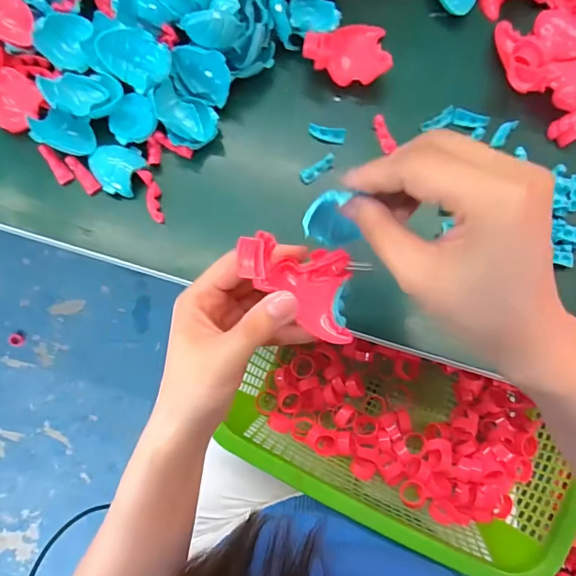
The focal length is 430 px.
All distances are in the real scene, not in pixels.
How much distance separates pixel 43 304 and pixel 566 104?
1131 millimetres

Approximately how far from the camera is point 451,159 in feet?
0.568

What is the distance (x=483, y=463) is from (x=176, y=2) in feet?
1.511

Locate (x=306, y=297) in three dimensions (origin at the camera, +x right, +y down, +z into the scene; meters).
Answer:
(0.013, 0.008, 0.262)

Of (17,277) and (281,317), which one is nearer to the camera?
(281,317)

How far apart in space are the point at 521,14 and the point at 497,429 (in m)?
0.384

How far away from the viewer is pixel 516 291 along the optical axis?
0.178m

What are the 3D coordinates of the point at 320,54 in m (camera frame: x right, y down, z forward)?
(0.028, -0.172, 0.355)

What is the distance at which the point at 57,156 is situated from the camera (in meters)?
0.356

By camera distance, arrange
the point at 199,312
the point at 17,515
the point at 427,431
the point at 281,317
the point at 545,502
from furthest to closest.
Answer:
the point at 17,515, the point at 427,431, the point at 545,502, the point at 199,312, the point at 281,317

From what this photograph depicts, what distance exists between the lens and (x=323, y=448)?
423 millimetres

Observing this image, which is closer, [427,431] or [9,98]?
[9,98]

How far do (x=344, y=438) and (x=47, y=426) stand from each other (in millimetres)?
906

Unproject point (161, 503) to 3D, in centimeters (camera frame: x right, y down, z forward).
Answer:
(-8.0, 14.0, 26.5)

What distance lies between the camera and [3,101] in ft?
1.197

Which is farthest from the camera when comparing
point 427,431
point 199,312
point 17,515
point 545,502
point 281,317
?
point 17,515

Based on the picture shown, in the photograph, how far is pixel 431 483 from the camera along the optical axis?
1.301 feet

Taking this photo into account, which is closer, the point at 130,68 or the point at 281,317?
the point at 281,317

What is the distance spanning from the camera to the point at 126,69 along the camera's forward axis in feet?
1.209

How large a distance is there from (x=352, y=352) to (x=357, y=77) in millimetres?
251

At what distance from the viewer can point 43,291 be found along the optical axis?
111.5 cm

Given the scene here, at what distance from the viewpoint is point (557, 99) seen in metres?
0.352

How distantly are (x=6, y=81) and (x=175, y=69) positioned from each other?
0.417ft
